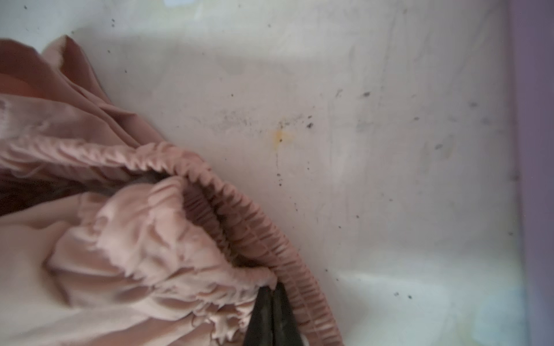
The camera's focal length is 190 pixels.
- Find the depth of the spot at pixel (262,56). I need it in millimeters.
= 94
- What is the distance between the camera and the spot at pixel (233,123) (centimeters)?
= 10.2
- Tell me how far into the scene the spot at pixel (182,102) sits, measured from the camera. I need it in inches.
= 4.2
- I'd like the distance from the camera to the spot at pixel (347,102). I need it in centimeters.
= 8.9
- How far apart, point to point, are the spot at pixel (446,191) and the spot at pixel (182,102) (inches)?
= 5.3
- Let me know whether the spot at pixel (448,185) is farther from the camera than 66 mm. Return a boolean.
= True
